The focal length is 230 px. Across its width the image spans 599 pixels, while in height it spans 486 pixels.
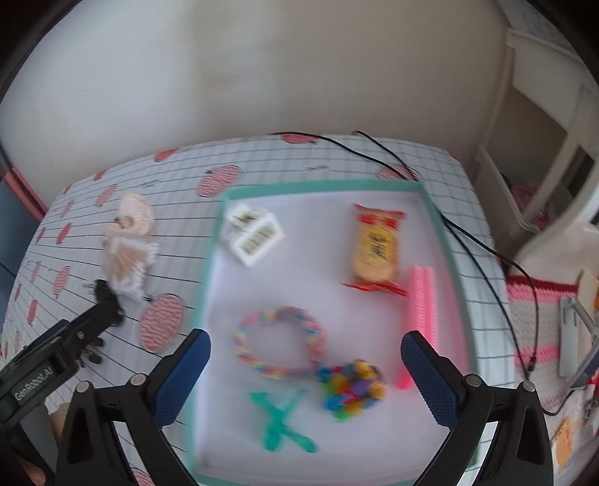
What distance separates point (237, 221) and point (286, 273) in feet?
0.220

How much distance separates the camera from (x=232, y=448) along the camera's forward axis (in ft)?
0.464

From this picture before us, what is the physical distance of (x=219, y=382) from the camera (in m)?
0.172

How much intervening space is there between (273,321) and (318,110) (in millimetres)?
383

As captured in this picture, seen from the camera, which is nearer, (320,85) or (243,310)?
(243,310)

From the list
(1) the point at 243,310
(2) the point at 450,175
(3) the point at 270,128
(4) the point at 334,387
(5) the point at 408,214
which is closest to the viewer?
(4) the point at 334,387

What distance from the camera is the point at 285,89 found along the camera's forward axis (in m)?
0.332

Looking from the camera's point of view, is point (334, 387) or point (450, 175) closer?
point (334, 387)

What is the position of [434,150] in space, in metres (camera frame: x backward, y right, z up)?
(-0.308, 0.219, 0.190)

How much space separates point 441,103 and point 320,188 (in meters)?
0.315

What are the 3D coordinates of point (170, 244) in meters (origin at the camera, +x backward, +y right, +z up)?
(-0.257, -0.169, 0.025)

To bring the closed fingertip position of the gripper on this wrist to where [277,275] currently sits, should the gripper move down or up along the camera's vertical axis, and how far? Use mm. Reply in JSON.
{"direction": "up", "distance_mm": 25}

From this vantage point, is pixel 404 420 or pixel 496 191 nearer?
pixel 404 420

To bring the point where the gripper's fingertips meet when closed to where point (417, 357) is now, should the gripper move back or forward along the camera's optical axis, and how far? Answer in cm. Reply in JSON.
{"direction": "back", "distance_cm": 4.5}

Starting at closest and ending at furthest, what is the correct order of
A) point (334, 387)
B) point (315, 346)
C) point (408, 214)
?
point (334, 387)
point (315, 346)
point (408, 214)

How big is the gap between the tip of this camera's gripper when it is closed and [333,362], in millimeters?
67

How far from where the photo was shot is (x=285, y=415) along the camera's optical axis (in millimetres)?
147

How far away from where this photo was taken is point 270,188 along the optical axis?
0.246 metres

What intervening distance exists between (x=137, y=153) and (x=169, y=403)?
68.1 centimetres

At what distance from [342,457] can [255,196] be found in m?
0.274

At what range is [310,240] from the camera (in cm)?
23.3

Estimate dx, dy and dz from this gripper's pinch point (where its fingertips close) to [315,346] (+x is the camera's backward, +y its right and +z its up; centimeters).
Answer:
(-3.7, 0.8, -2.6)

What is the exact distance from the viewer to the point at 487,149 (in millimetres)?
299

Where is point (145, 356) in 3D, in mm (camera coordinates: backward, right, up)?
(-187, -167, -98)

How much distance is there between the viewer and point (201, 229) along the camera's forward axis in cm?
26.2

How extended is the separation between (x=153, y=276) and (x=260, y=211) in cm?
15.7

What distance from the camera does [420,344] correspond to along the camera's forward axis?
0.281 feet
